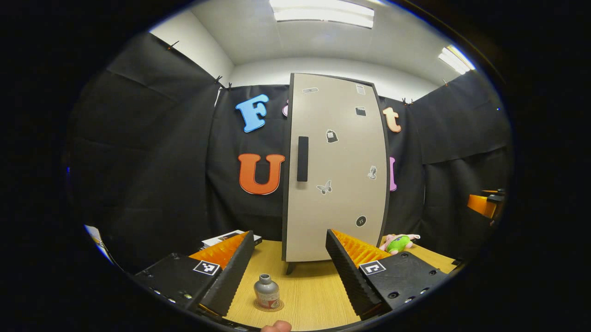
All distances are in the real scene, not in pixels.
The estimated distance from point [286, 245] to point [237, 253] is 376 millimeters.
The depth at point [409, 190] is 880 millimeters.
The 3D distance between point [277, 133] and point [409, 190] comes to 1113 millimeters.
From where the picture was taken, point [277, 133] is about 951 millimeters away.
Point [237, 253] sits 92 millimeters from the camera.
